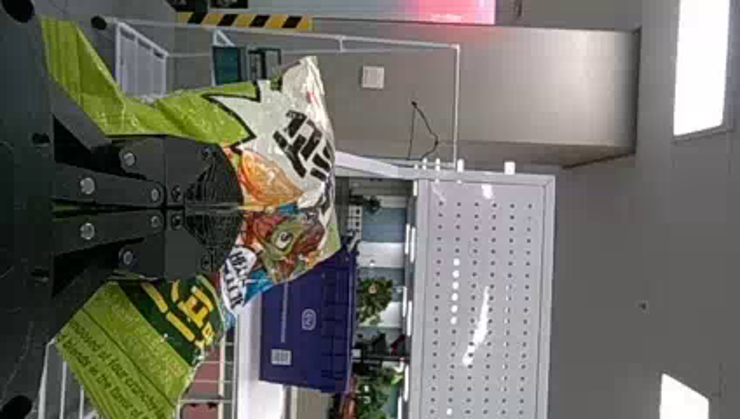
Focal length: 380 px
closest between the point at (411, 21) and the point at (309, 273):
the point at (309, 273)
farther from camera (the point at (465, 145) vs the point at (695, 308)):
the point at (465, 145)
3D dist the point at (442, 102) to the point at (571, 201):
1.34 m
